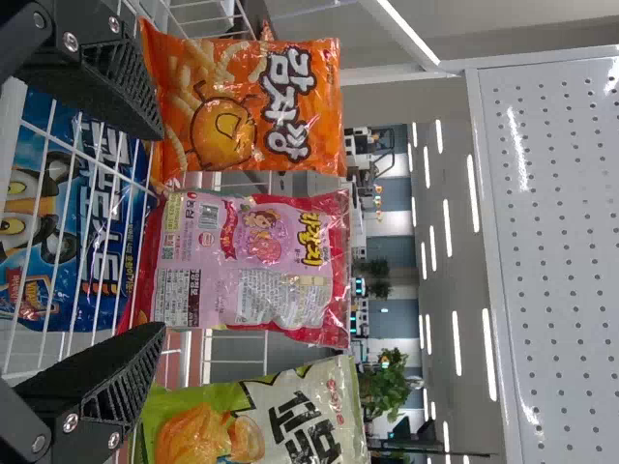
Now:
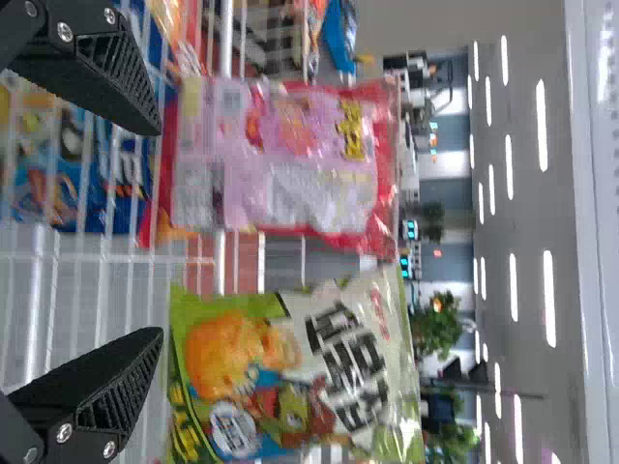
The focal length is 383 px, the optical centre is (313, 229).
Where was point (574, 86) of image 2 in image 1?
[485, 209]
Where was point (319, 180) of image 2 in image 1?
[283, 284]
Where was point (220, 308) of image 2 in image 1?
[190, 402]
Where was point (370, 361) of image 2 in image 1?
[328, 448]
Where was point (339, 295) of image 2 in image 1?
[299, 384]
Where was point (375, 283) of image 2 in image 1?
[331, 373]
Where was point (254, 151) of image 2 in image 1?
[228, 260]
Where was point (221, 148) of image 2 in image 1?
[199, 257]
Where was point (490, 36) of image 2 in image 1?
[425, 118]
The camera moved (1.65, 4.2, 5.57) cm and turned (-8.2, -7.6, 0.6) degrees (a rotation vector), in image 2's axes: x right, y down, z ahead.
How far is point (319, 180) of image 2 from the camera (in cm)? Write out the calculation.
Same point in image 1: (283, 284)
Lens distortion: small
Without the rotation = (283, 284) rotated by (8.2, 7.6, -0.6) degrees = (334, 229)
Disparity in y = 229 - 180 = 49 px
Pixels from centre = 229 - 229 = 0 px
Depth = (focal length × move down - pixels from centre × move ahead) / disparity = (383 × 4.2 - 0 × 5.57) / 49 = (1608.6 - 0) / 49 = 1608.6 / 49 = 32.8 cm
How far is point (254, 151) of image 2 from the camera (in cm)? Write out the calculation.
Same point in image 1: (228, 260)
Lens distortion: small
Without the rotation = (228, 260) rotated by (8.2, 7.6, -0.6) degrees = (280, 206)
Disparity in y = 206 - 151 = 55 px
Pixels from centre = 206 - 229 = -23 px
Depth = (focal length × move down - pixels from centre × move ahead) / disparity = (383 × 4.2 - (-23) × 5.57) / 55 = (1608.6 - (-128.11)) / 55 = 1736.71 / 55 = 31.6 cm
